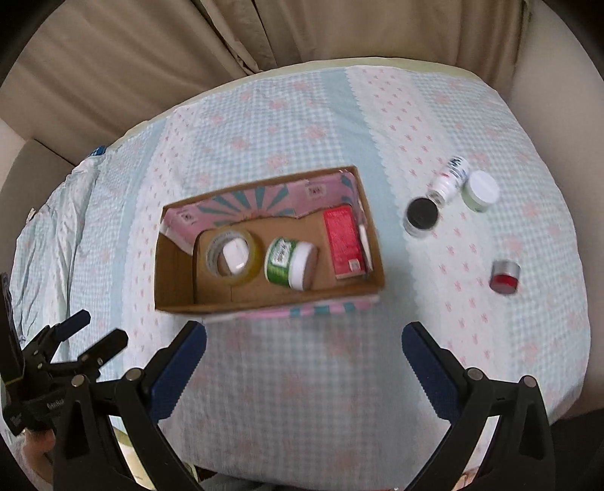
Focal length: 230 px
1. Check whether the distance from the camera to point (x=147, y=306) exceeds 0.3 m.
Yes.
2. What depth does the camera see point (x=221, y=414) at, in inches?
12.2 in.
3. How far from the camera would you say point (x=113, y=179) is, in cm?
54.6 cm.
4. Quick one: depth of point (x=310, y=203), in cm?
34.6 cm.
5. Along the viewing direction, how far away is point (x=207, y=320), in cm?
36.1 cm.
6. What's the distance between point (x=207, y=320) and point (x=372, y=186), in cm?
36.1 cm.
